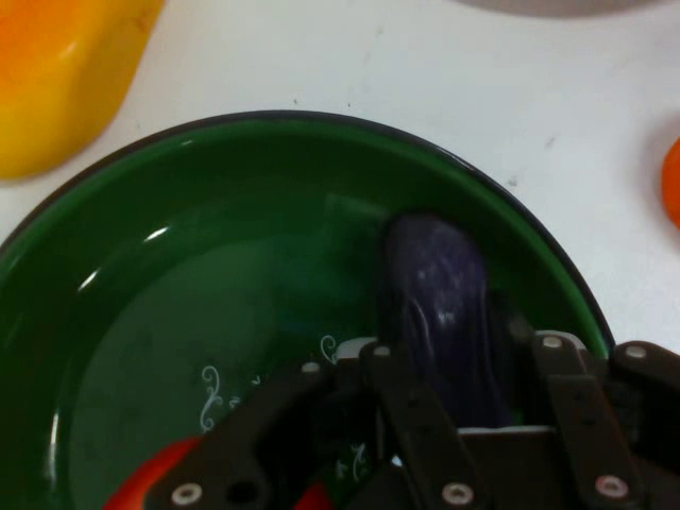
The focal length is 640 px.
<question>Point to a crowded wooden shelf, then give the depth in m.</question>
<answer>Not in frame.</answer>
<question>Is an eggplant in the frame?</question>
<answer>Yes.</answer>
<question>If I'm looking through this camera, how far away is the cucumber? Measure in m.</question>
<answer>Not in the image.</answer>
<question>Could you estimate how far the spot at pixel (12, 272) is from the camera? Measure in m.</question>
<answer>0.209 meters.</answer>
